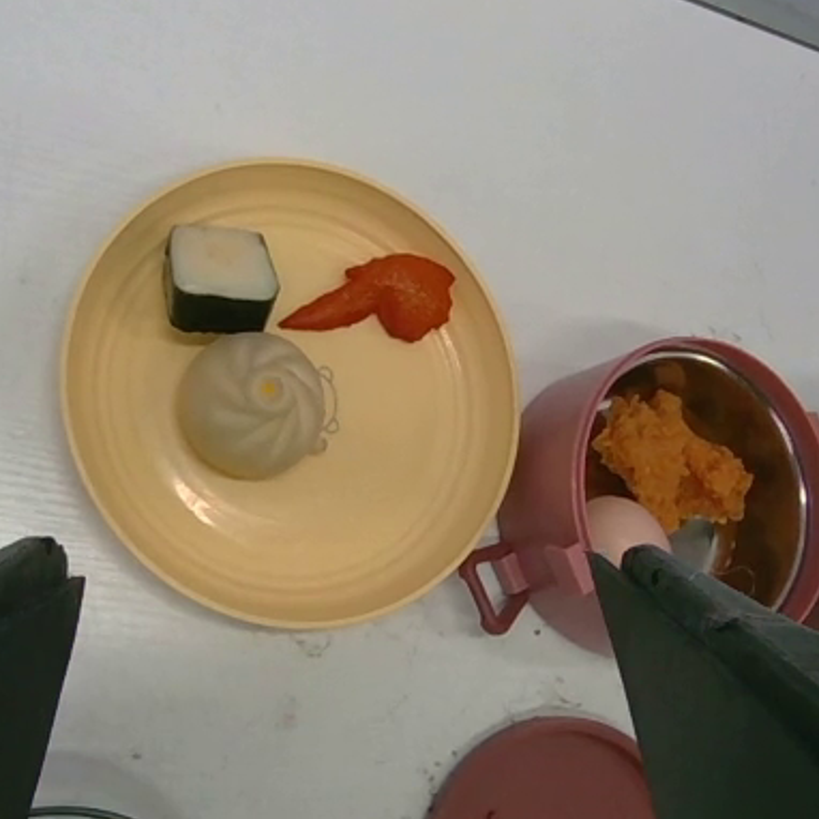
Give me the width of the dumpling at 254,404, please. 60 mm.
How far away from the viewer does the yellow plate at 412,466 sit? 423 mm.
